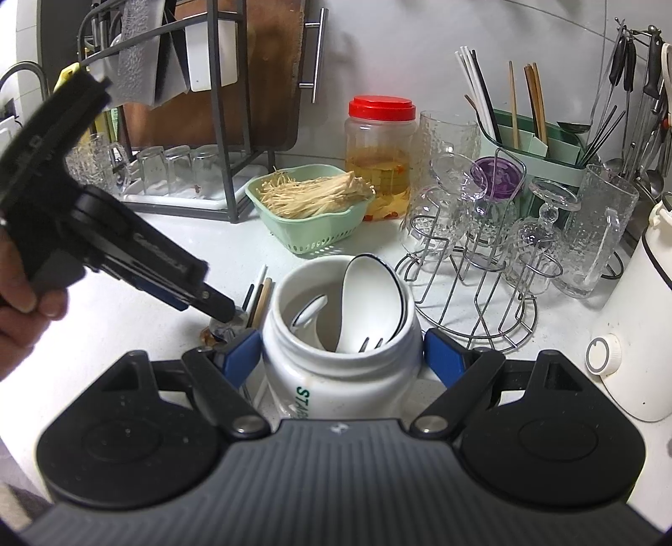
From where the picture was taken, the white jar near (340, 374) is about 4.1 inches away.
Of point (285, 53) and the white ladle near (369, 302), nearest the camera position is the white ladle near (369, 302).
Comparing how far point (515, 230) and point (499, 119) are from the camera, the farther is point (499, 119).
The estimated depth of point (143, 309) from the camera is 11.3 inches.
